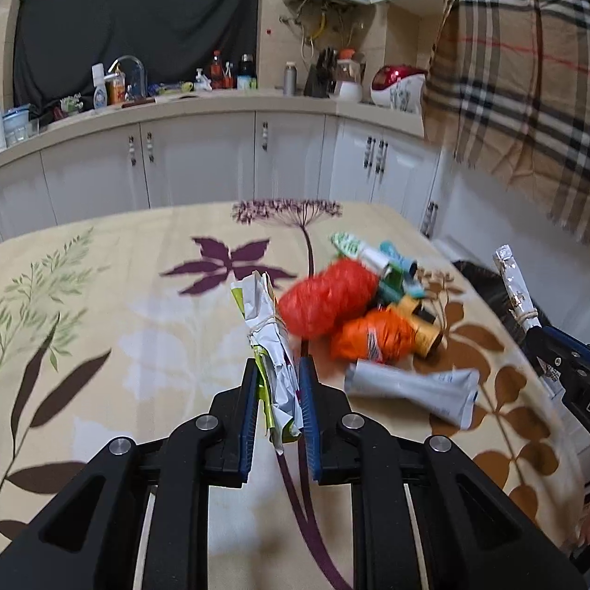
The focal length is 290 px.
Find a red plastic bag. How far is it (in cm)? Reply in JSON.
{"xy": [317, 304], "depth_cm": 17.9}
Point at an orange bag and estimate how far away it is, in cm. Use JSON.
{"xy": [382, 336], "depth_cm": 17.9}
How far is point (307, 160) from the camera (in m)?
1.117
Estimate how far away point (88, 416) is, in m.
0.151
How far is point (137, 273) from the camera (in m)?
0.278
